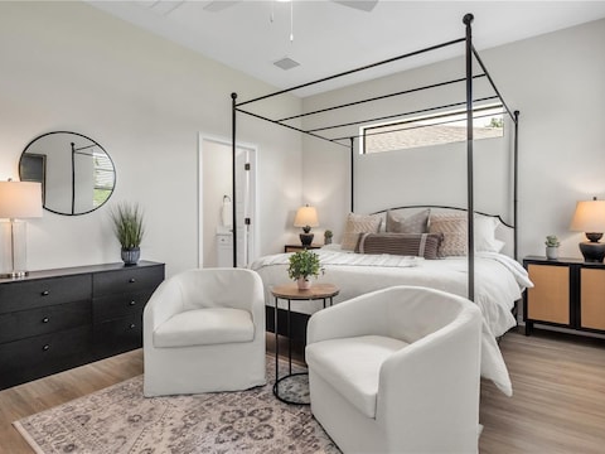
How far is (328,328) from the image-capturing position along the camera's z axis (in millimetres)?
2076

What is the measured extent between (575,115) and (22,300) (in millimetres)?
5044

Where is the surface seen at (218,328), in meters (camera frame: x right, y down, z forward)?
(-0.53, 0.65, 2.36)

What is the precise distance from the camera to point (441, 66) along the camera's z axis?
4.40 metres

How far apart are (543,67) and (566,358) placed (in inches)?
112

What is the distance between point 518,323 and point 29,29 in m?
5.23

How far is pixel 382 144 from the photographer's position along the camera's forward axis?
5.00 meters

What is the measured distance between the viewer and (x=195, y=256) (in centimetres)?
434

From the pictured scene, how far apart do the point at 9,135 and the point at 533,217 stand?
4.83 m

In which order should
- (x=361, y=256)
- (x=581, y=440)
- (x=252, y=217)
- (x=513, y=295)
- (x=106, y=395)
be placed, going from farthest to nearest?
(x=252, y=217), (x=361, y=256), (x=513, y=295), (x=106, y=395), (x=581, y=440)

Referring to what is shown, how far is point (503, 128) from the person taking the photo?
3994 millimetres

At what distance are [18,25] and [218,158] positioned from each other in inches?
129

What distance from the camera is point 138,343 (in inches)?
132

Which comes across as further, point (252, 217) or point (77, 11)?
point (252, 217)

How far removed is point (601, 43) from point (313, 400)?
412cm

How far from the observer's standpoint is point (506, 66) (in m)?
3.95

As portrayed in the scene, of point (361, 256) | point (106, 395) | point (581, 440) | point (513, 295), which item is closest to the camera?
point (581, 440)

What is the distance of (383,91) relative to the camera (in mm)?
4925

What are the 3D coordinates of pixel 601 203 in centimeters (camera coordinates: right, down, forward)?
(267, -21, 320)

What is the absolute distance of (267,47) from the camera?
13.5 feet

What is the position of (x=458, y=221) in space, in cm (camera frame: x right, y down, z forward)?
(155, -6, 362)

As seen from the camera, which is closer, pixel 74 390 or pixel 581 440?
pixel 581 440

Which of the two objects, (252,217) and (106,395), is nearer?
(106,395)
